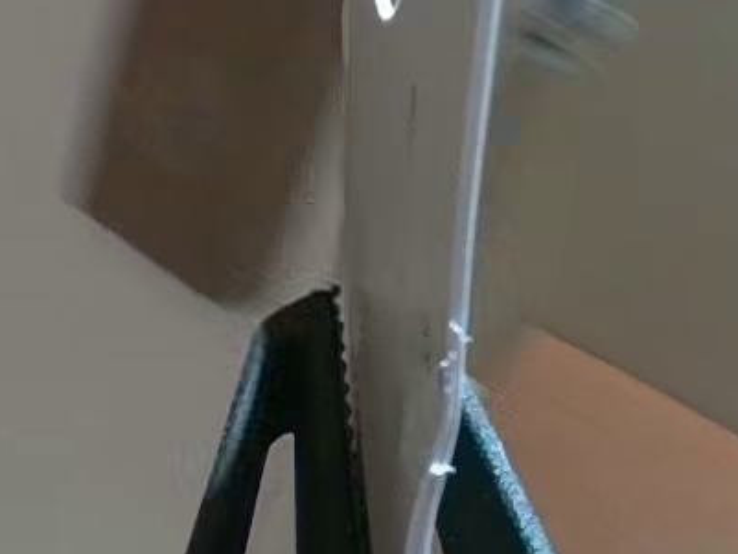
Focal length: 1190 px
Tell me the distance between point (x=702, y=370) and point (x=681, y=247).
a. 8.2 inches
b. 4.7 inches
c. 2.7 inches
b. 4.7 inches

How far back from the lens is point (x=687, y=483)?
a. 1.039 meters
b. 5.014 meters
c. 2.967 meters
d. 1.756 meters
a. 1.039 meters

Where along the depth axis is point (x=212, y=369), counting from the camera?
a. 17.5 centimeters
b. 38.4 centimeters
b. 38.4 centimeters

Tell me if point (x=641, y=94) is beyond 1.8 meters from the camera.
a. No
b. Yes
a. No

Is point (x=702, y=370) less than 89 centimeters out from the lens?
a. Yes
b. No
b. No

